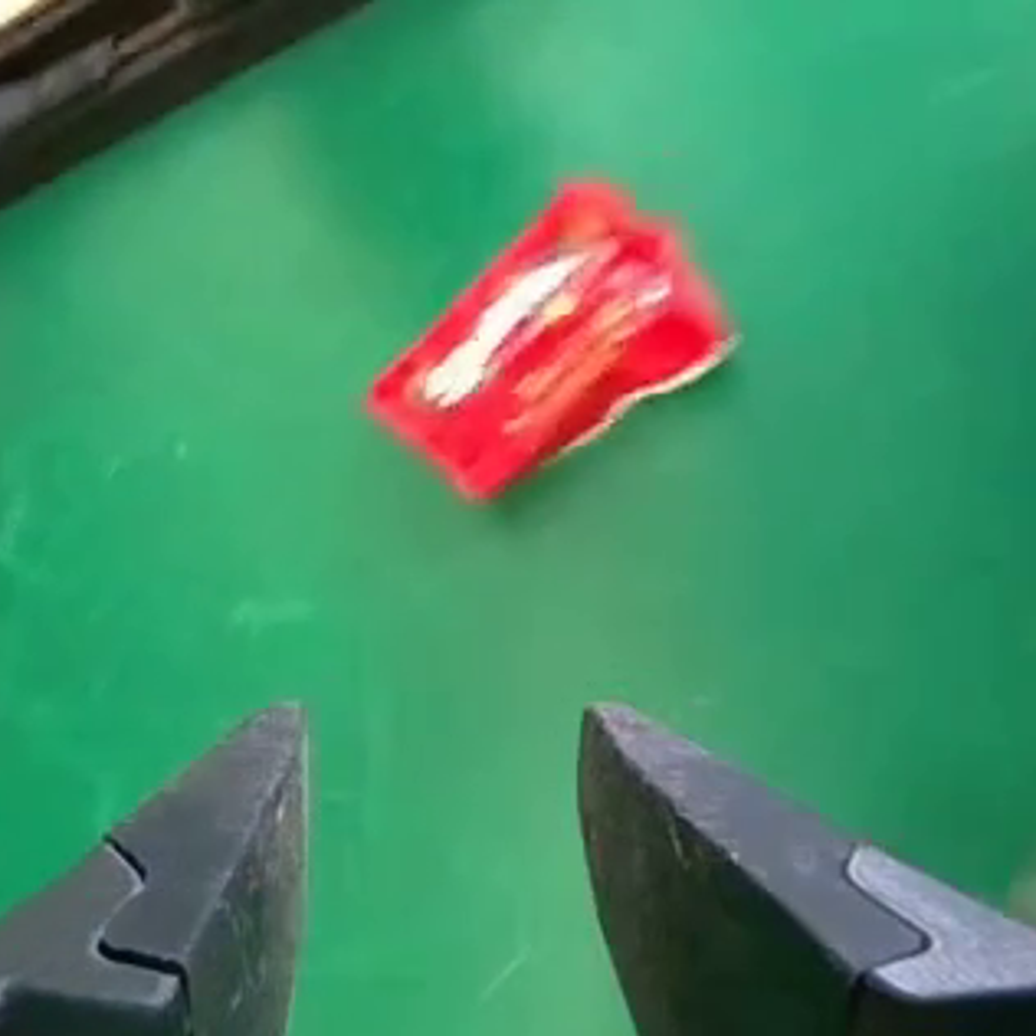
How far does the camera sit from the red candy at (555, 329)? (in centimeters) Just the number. 25.7
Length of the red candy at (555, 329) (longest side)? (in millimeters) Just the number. 79
